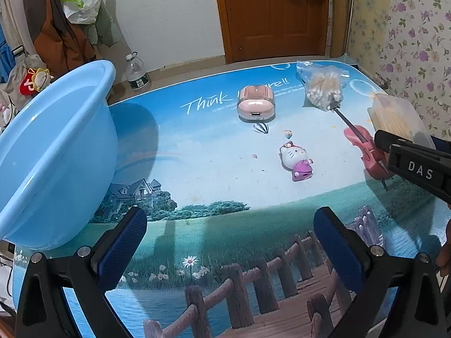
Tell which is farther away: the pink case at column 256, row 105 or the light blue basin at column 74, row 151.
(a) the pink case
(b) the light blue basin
a
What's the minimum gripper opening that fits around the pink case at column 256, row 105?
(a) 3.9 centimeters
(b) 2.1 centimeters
a
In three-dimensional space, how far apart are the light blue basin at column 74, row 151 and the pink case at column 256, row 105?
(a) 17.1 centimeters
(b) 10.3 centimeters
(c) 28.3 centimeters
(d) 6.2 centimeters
a
